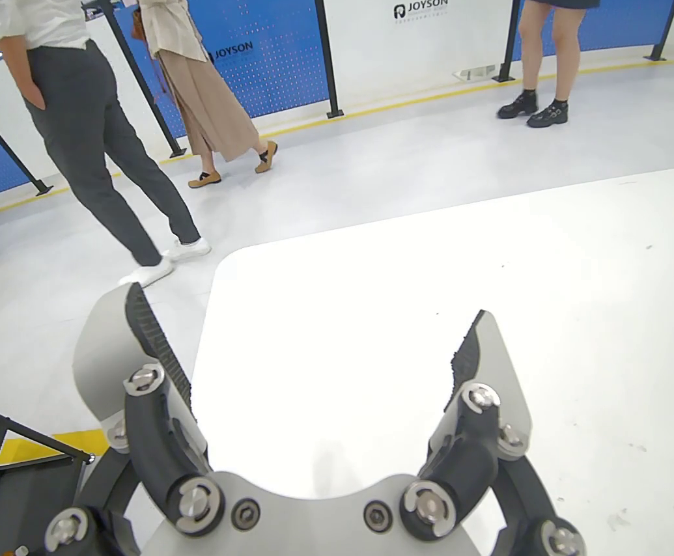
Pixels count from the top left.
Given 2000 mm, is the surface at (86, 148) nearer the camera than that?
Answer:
yes
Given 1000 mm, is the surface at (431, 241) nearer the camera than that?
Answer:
yes
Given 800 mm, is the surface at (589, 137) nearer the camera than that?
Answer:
no
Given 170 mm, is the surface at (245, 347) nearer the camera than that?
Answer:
no
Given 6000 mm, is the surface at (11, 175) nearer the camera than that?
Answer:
yes
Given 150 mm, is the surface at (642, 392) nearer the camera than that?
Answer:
no
